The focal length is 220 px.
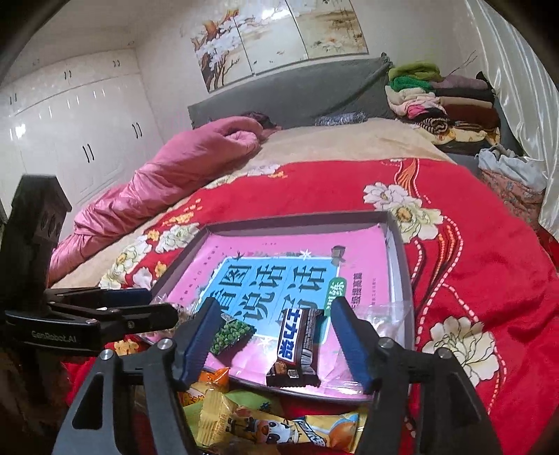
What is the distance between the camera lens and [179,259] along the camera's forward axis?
311 millimetres

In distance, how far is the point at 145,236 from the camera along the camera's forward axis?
0.448 meters

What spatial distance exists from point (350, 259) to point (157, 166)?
762 millimetres

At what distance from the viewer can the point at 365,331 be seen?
84mm

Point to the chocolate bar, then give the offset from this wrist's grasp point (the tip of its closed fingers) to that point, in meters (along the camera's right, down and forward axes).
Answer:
(296,347), offset (0.014, 0.043, 0.024)

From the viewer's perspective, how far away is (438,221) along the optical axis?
24.2 cm

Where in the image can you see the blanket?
[472, 245]

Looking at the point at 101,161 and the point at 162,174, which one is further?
the point at 101,161

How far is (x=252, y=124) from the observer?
1.257 metres

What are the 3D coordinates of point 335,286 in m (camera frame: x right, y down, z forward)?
(0.062, 0.044, 0.220)

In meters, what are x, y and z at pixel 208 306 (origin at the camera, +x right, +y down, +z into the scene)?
(-0.036, 0.032, 0.105)

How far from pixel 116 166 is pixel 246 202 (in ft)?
7.899

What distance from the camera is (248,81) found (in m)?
1.791

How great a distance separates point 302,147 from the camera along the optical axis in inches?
35.01

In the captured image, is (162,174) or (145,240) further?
(162,174)

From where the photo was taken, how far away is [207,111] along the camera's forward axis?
197.2 centimetres

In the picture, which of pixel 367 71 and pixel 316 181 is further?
pixel 367 71

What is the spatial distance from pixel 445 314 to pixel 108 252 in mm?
855

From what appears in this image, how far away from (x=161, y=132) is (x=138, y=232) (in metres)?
2.564
